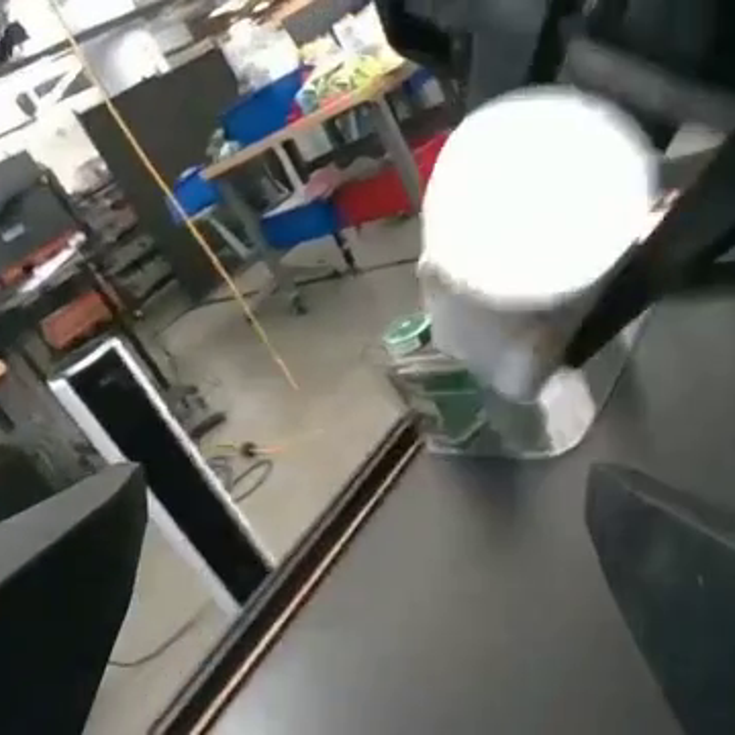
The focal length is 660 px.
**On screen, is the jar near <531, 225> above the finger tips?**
Yes.

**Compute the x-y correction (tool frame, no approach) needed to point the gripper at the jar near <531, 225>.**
Adjust 1.6 inches to the right and 1.4 inches up.

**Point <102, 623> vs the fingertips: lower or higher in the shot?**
Point <102, 623> is lower in the shot.

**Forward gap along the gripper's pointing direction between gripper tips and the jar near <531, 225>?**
2.1 inches.

